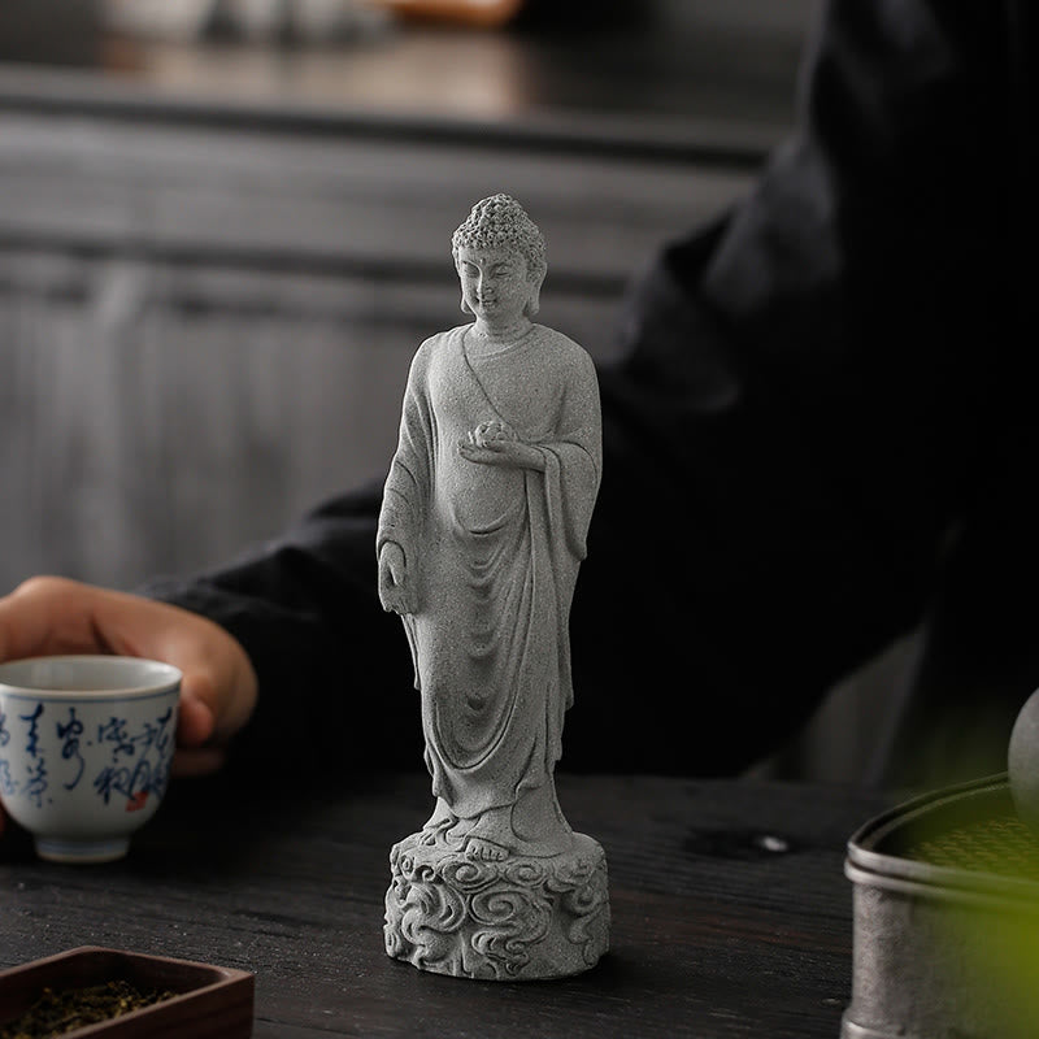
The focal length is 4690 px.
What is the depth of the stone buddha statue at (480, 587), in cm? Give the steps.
Endpoints: (480, 198), (495, 980)
Real size ≈ 22.5 cm
Size in pixels = √((495 - 480)² + (980 - 198)²) = 782 px
Depth = focal length × real size / size in pixels = 4690 × 22.5 / 782 = 134.9 cm
